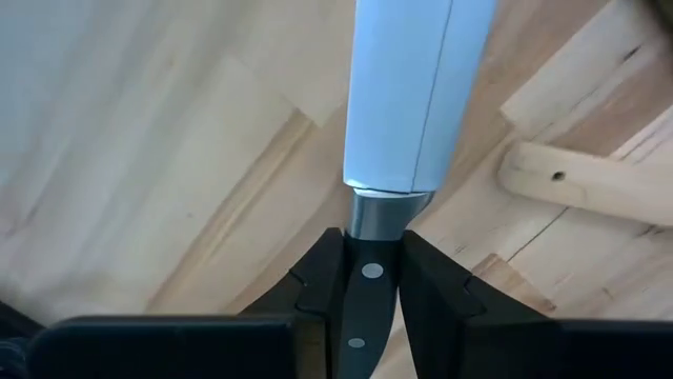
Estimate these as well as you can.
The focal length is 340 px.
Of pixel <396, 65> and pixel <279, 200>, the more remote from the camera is pixel <279, 200>.
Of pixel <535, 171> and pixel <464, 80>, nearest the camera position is pixel <464, 80>.
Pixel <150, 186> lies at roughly 0.142 metres from the camera.
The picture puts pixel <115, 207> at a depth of 0.146 metres.
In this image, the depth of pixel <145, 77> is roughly 0.127 metres.
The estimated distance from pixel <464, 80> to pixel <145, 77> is 0.115 metres.
